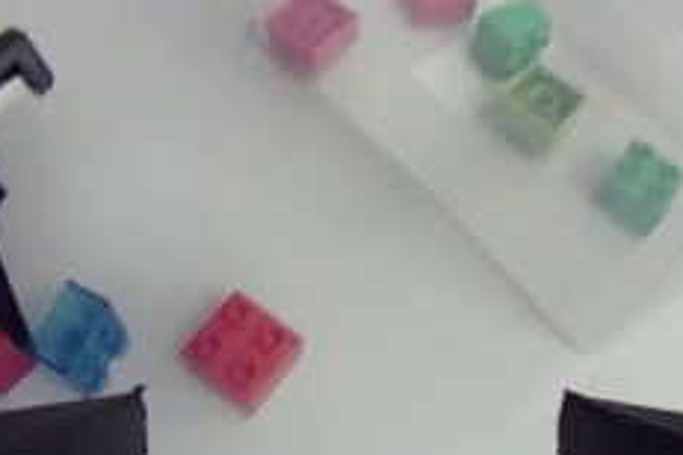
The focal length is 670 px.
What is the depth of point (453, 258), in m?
0.283
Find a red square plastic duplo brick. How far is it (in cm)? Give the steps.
Pixel: (246, 347)
Edge pixels: (206, 323), (281, 380)
Apparent span = √((281 - 206)² + (380 - 323)²) = 94 px
True span ≈ 3.4 cm
Distance = focal length · true span / apparent span = 670 · 3.4 / 94 = 24.2 cm
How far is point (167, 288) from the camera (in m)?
0.261
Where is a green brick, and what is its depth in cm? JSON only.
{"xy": [640, 187], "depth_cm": 18.0}
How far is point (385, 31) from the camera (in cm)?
23.7
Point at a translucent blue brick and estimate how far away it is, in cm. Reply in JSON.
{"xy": [81, 341], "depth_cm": 21.6}
